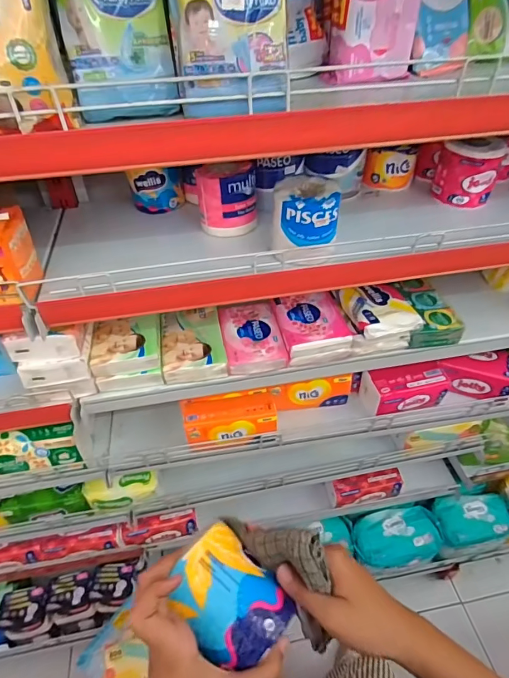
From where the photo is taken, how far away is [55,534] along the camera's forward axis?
3.235 ft

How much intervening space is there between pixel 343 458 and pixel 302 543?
76.5 centimetres

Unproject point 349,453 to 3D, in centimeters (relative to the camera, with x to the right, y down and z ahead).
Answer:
(24.0, 28.9, 106.6)

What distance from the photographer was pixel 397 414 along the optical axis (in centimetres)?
86.9

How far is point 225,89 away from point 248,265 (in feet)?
0.689

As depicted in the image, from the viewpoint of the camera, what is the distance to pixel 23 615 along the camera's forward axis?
1075 mm

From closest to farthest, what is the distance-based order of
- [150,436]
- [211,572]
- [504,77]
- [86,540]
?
[211,572] → [504,77] → [150,436] → [86,540]

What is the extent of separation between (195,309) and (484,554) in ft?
3.814

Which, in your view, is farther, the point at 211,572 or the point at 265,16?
the point at 265,16

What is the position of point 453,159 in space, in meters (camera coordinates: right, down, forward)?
(0.330, -0.299, 0.703)

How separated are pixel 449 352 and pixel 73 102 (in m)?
0.796

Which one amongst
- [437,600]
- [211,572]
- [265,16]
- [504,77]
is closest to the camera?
[211,572]

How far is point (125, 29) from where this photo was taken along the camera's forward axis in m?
0.426

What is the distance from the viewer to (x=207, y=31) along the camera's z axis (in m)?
0.404

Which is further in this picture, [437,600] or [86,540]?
[437,600]

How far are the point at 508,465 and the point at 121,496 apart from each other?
105.5cm

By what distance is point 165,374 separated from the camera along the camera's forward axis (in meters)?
0.697

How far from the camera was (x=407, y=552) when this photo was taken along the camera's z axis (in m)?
1.172

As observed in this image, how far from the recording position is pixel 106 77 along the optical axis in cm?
43.6

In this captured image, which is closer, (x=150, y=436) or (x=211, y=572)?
(x=211, y=572)

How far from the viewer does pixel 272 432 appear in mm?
855

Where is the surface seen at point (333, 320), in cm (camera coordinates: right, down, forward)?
(13.9, -3.2, 74.0)

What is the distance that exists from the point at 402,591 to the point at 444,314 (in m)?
1.070
